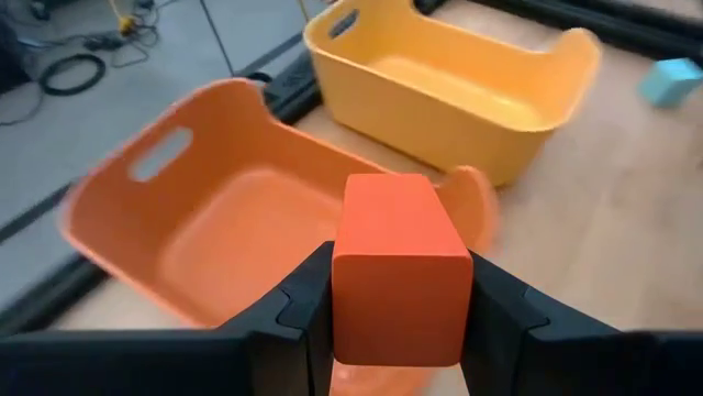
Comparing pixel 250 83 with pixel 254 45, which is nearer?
pixel 250 83

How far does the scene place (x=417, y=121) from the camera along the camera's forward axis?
0.859 ft

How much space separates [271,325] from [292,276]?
0.02 meters

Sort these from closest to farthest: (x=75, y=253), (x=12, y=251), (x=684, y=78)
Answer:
(x=75, y=253) → (x=684, y=78) → (x=12, y=251)

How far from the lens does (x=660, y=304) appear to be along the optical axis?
0.23 meters

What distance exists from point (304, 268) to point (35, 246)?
1.56 meters

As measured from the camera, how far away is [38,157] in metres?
1.45

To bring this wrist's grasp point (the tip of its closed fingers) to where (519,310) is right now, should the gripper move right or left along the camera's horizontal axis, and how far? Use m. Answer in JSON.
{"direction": "right", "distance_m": 0.020}

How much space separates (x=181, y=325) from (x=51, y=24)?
265.0 cm

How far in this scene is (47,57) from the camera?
72.47 inches

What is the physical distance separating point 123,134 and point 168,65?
0.50 m

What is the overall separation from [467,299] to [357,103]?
234 millimetres

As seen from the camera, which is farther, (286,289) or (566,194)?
(566,194)

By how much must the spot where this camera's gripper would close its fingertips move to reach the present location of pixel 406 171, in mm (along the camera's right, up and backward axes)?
(34, 44, -188)

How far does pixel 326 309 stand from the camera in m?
0.08

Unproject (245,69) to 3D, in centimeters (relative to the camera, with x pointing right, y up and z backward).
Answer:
(-54.5, 65.7, -177.1)

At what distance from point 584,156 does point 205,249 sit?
32.0 cm

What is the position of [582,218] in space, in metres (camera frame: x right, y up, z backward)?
(0.175, -0.013, -0.271)

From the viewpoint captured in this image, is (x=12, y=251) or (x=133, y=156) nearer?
(x=133, y=156)

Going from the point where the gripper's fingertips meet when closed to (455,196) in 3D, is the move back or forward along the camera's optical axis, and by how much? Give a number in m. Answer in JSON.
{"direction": "forward", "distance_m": 0.101}

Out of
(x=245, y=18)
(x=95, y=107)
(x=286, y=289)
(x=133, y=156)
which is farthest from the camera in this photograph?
(x=245, y=18)

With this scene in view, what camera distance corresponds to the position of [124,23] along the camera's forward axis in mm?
1976

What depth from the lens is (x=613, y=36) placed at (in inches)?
15.63

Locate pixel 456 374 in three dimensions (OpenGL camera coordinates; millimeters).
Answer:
(60, -102, -209)

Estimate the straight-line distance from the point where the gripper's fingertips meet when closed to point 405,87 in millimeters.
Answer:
165

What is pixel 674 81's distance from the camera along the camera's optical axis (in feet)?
1.06

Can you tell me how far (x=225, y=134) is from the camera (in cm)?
25.9
